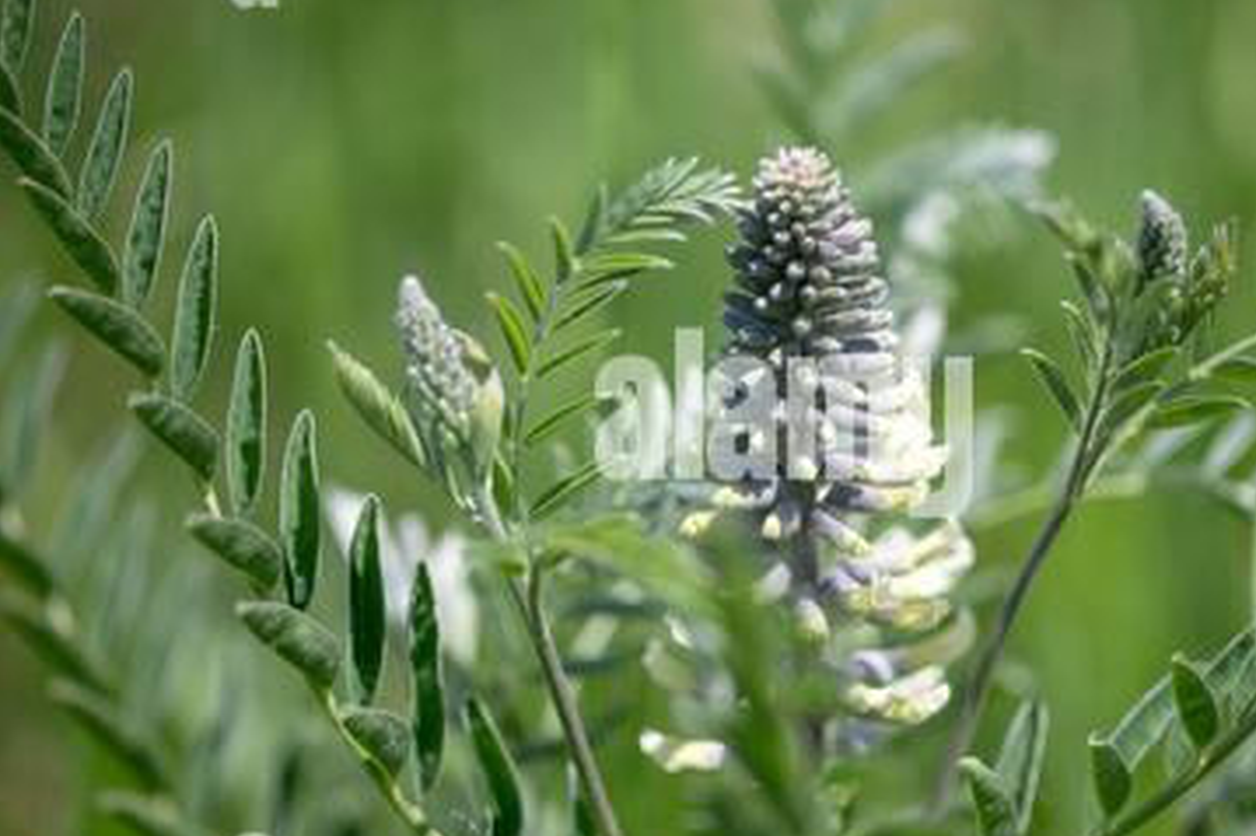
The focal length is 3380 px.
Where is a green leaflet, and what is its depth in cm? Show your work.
Position in the image: (425, 676)
Endpoints: (421, 564), (432, 785)
Span in the image = sqrt((432 - 421)**2 + (785 - 564)**2) = 221 px
True span ~ 2.2 cm
Depth = focal length * true span / span in the image = 3380 * 2.2 / 221 = 33.6 cm
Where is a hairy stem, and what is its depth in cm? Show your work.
Position in the image: (1026, 582)
Endpoints: (932, 802), (1110, 344)
Span in the image = sqrt((1110 - 932)**2 + (802 - 344)**2) = 491 px
True span ~ 4.9 cm
Depth = focal length * true span / span in the image = 3380 * 4.9 / 491 = 33.7 cm
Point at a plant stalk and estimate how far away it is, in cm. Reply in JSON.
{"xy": [579, 743], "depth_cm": 33.0}
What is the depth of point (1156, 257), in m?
0.32
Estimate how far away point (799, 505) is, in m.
0.34
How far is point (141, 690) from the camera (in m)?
0.42
